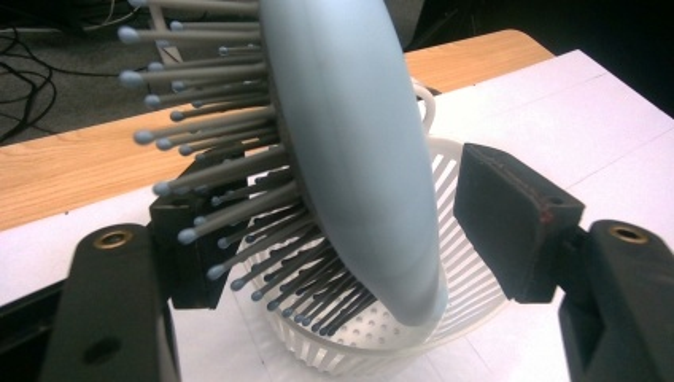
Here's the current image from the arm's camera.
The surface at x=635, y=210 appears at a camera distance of thirty-two centimetres.
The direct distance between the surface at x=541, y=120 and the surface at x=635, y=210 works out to twelve centimetres.
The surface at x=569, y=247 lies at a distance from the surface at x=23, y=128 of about one hundred forty-five centimetres.
